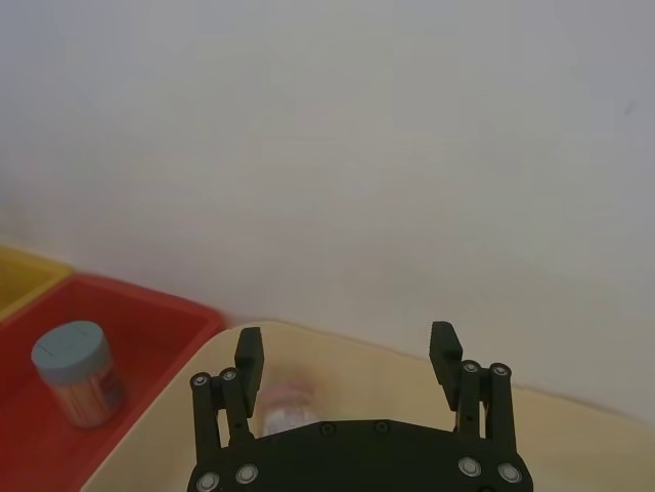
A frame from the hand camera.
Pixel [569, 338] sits 27.7 centimetres from the camera.
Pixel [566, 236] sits 24.1 centimetres from the camera.
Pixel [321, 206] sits 29.9 centimetres from the camera.
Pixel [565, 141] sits 21.4 centimetres from the camera.
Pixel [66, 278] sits 42.0 centimetres from the camera.
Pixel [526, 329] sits 28.6 centimetres from the camera.
